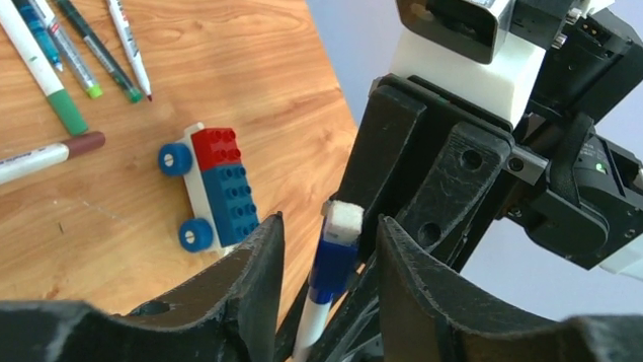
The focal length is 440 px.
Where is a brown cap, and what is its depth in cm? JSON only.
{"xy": [86, 142], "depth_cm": 29.8}
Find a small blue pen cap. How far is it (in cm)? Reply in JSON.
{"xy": [334, 264], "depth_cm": 14.3}
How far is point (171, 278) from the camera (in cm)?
33.8
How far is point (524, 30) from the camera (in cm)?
15.2
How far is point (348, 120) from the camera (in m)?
0.679
